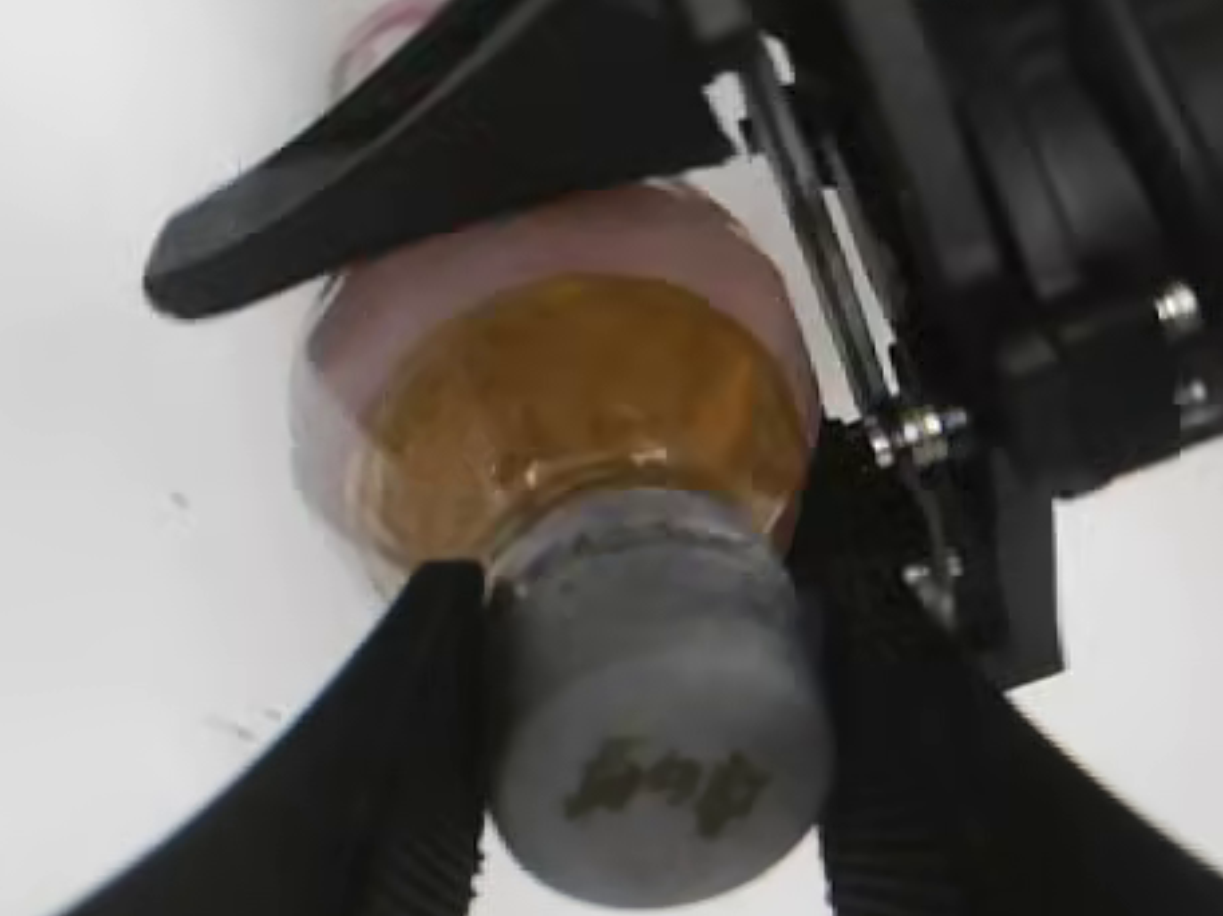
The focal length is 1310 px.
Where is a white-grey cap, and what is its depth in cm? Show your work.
Location: (662, 740)
Edges: (658, 491), (664, 906)
Span in the image = √((664 - 658)² + (906 - 491)²) = 415 px
Real span ≈ 3.5 cm
Distance = focal length × real span / span in the image = 1310 × 3.5 / 415 = 11.0 cm
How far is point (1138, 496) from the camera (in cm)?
39.4
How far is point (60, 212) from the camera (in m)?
0.290
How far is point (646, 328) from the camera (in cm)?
13.6
